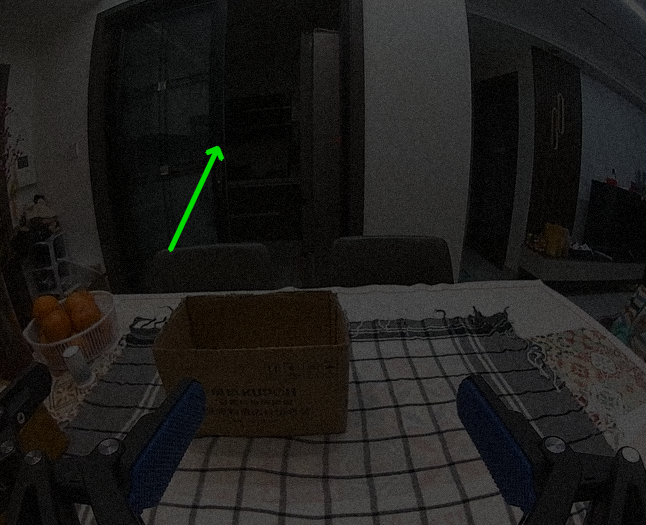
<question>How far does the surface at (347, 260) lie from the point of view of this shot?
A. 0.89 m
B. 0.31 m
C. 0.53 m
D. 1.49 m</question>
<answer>A. 0.89 m</answer>
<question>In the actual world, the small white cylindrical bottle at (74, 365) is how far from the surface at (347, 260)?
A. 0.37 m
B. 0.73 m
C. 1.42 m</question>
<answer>B. 0.73 m</answer>
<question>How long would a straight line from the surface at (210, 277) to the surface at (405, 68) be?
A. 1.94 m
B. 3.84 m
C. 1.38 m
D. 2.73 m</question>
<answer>C. 1.38 m</answer>
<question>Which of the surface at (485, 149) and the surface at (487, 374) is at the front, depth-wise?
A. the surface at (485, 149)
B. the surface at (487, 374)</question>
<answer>B. the surface at (487, 374)</answer>
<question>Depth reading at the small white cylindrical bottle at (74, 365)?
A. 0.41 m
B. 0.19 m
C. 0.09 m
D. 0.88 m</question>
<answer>A. 0.41 m</answer>
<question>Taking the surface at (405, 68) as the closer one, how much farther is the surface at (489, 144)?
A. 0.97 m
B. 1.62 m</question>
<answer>B. 1.62 m</answer>
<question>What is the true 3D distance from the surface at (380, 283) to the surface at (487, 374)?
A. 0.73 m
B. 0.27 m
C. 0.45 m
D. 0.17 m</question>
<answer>C. 0.45 m</answer>
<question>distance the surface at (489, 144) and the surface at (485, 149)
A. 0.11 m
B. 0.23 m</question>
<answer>A. 0.11 m</answer>
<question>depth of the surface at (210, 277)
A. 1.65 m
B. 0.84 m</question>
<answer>B. 0.84 m</answer>
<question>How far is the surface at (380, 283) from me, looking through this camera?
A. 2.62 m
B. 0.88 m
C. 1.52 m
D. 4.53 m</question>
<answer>B. 0.88 m</answer>
